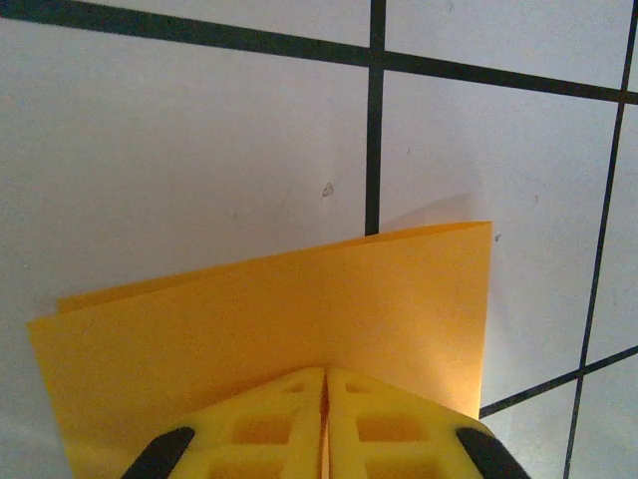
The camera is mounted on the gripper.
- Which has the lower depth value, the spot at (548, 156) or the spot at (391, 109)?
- the spot at (391, 109)
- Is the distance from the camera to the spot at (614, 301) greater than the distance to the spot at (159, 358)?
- yes
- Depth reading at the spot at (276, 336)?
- about 83 mm
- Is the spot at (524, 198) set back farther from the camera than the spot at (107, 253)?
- yes
